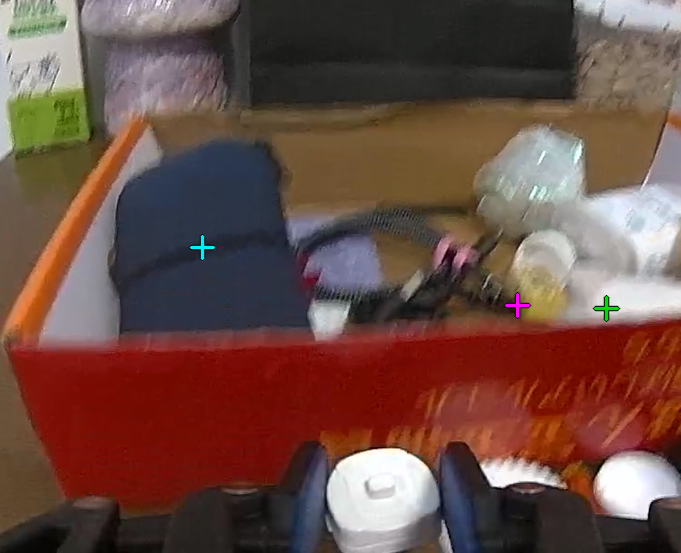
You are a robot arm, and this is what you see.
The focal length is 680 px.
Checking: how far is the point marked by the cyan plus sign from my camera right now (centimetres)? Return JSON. {"estimate_cm": 24.3}
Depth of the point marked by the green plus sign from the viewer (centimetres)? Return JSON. {"estimate_cm": 23.8}
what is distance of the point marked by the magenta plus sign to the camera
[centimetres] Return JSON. {"estimate_cm": 31.3}
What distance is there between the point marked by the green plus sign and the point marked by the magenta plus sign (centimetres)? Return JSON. {"estimate_cm": 7.6}
